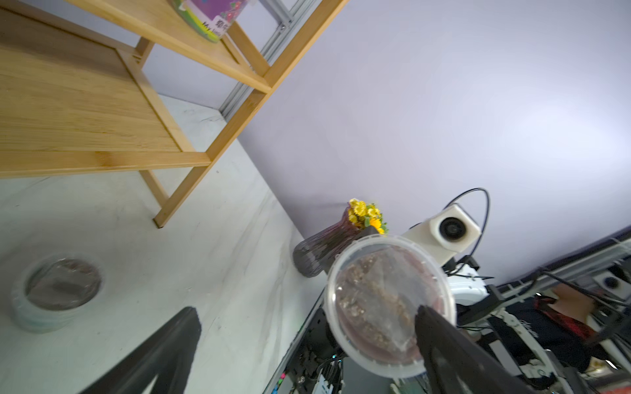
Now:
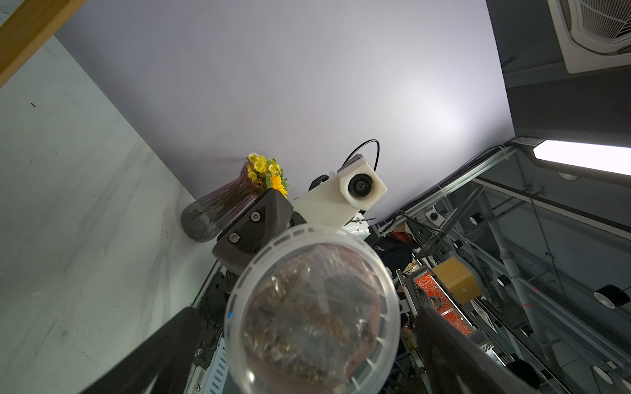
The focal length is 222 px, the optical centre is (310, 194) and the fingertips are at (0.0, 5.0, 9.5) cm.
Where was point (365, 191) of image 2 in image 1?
[458, 235]
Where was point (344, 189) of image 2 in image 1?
[434, 230]
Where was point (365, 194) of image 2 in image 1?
[458, 237]
